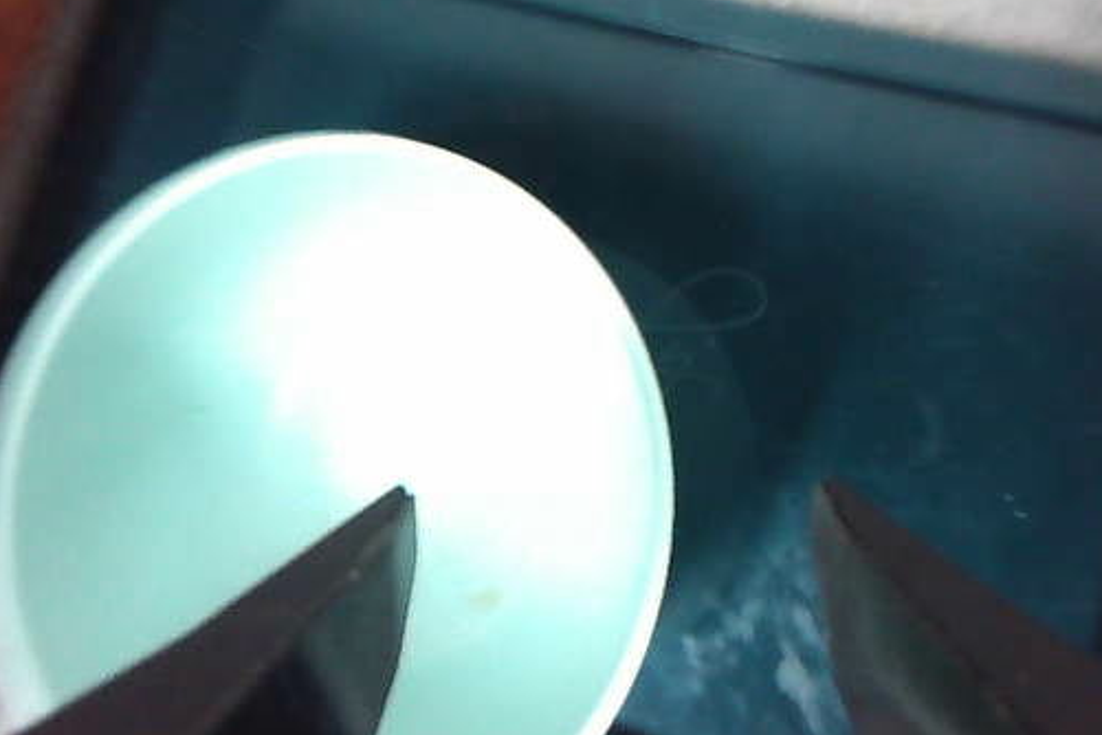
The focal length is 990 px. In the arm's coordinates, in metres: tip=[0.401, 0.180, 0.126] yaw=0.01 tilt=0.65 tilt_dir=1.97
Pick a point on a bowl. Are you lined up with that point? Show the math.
Bowl: pixel (306, 480)
Going straight down, the gripper lands at: (678, 513)
Offset right in the picture ≈ -0.089 m
Offset up in the picture ≈ 0.006 m
Picture right, in the arm's axes = (cos(yaw), sin(yaw)) = (cos(0.01), sin(0.01)) = (1.000, 0.010)
Picture up, in the arm's axes = (-sin(yaw), cos(yaw)) = (-0.010, 1.000)
Move = offset right · picture right + offset up · picture up = -0.089 · (1.000, 0.010) + 0.006 · (-0.010, 1.000) = (-0.089, 0.005) m
Goal = tip + move = (0.401, 0.180) + (-0.089, 0.005) = (0.312, 0.185) m
Distance to move = √((-0.089)² + 0.005²) = 0.089 m
Lined up (within 0.02 m)? 0.089 ≥ 0.02, so no
